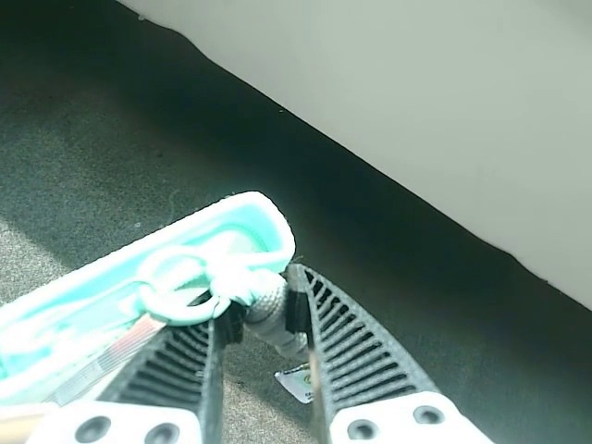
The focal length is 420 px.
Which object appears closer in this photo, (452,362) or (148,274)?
(148,274)

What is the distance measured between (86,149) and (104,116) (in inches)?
1.22

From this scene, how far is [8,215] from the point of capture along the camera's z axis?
26.6 cm

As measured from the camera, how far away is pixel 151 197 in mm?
293

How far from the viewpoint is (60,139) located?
0.969 feet

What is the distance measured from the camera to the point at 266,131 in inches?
13.33

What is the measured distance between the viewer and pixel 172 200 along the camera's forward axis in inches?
11.67

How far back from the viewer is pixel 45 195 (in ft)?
0.91

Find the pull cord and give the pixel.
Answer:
(267, 312)

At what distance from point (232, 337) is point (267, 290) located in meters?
0.02

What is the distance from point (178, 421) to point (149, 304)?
38 millimetres

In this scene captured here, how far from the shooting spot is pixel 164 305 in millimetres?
105

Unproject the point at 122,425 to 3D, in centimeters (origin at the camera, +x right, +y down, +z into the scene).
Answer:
(-3.2, 3.5, 7.2)

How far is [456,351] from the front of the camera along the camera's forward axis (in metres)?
0.30

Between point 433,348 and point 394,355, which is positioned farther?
point 433,348

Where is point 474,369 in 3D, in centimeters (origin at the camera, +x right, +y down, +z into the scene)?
(11.8, 10.4, 29.7)

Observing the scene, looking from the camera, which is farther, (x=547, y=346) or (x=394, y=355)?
(x=547, y=346)

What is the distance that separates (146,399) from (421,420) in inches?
2.10
